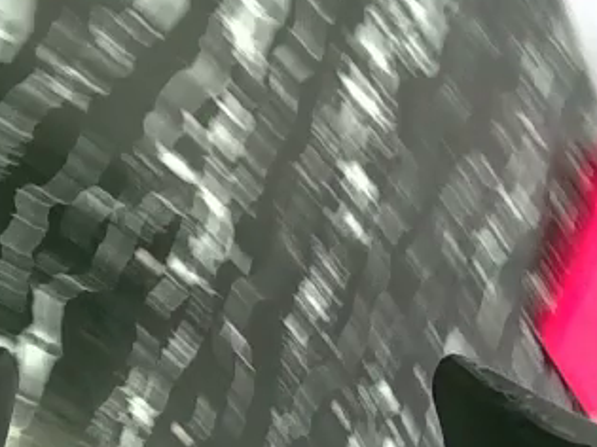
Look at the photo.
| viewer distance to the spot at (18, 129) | 287mm |
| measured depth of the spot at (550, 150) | 727mm |
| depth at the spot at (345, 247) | 466mm |
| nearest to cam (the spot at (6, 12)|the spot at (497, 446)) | the spot at (497, 446) |
